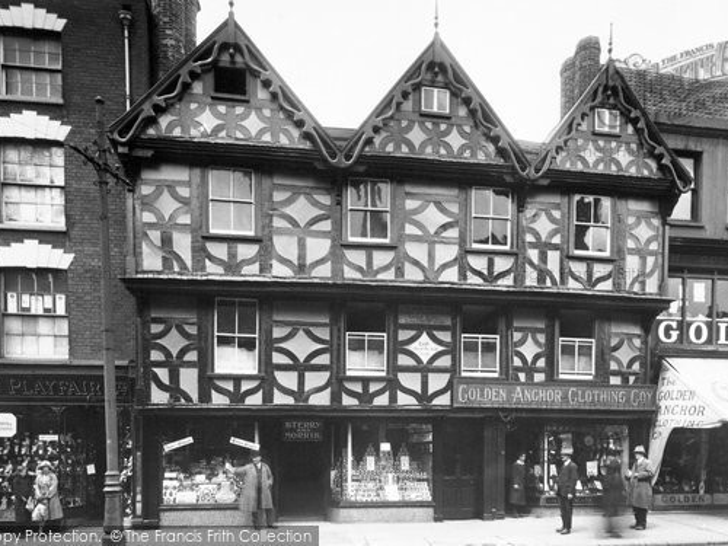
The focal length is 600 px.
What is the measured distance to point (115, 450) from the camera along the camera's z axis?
9.57m

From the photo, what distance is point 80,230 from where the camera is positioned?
46.1 feet

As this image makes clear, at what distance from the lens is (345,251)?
13911 mm

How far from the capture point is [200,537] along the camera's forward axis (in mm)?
12452

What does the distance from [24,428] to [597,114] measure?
618 inches

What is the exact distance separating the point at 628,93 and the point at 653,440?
870 centimetres

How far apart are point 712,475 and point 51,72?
19565mm

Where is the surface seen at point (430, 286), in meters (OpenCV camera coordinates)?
(1.53, 0.30, 13.86)

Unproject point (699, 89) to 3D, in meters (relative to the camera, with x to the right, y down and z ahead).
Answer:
(9.78, -5.35, 17.51)

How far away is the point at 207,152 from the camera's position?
524 inches

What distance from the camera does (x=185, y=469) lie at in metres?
13.4

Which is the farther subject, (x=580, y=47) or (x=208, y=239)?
(x=580, y=47)

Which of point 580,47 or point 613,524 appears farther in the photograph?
point 580,47

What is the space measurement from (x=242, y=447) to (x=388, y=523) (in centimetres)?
374

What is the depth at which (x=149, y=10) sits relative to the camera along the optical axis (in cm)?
1538

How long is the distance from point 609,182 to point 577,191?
0.80 metres

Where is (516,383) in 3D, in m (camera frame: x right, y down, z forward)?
(3.59, 2.62, 14.17)

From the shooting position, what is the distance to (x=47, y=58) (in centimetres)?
1412

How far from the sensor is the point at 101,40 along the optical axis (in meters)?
14.4

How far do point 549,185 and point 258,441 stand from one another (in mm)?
9297

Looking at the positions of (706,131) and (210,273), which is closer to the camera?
(210,273)
